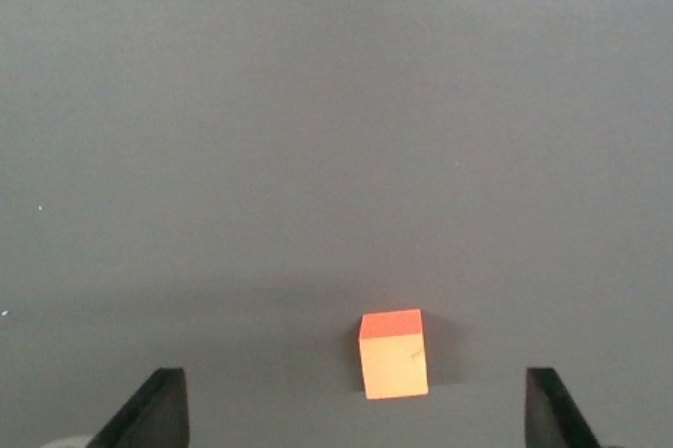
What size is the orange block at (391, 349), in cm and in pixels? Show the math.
Real span ~ 8.0 cm
Endpoints: (388, 313), (396, 396)
Apparent span = sqrt((396 - 388)**2 + (396 - 313)**2) = 83 px
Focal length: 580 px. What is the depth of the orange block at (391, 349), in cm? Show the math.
Depth = focal length * real span / apparent span = 580 * 8.0 / 83 = 55.9 cm
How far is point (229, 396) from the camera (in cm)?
61.9
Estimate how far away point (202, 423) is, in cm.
62.6
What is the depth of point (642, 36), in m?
0.543
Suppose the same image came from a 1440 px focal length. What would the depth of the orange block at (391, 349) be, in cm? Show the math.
Depth = focal length * real span / apparent span = 1440 * 8.0 / 83 = 138.8 cm
